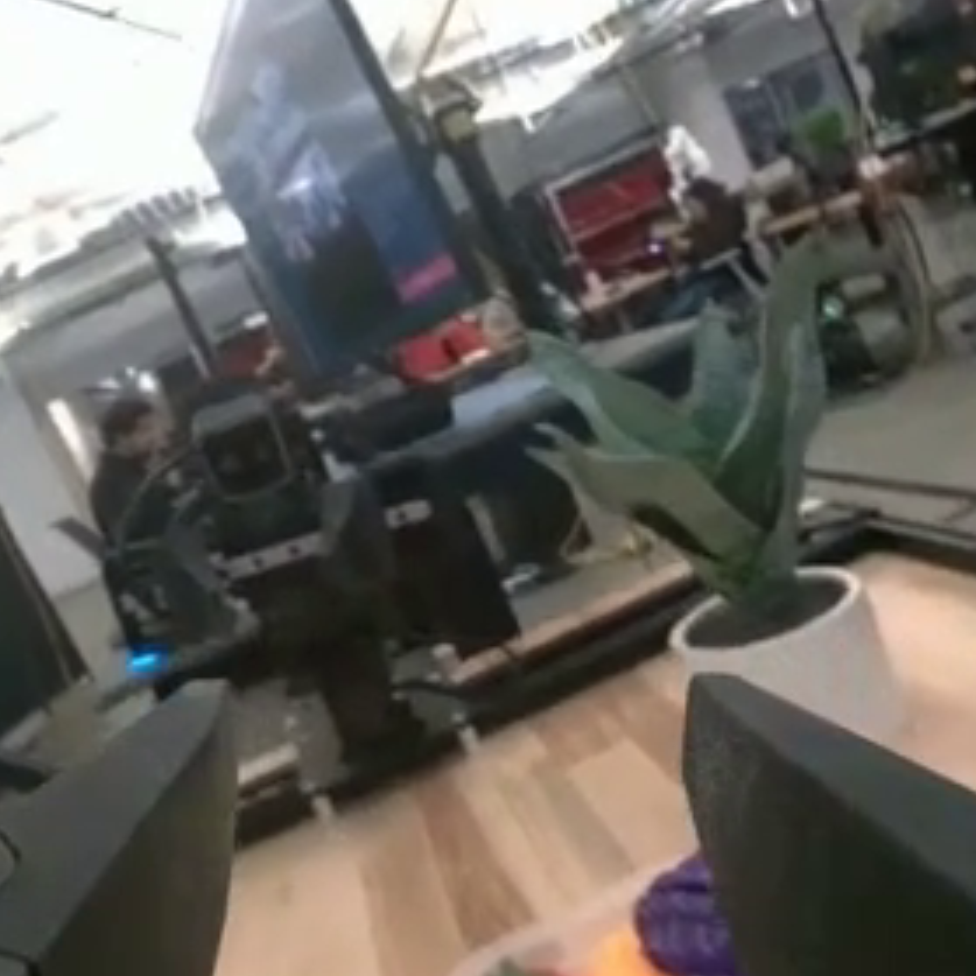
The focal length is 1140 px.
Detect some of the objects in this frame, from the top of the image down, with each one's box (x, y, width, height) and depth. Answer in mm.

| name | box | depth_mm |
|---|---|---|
| potted green plant | [794, 108, 63, 84] | 5620 |
| potted green plant | [532, 234, 374, 501] | 518 |

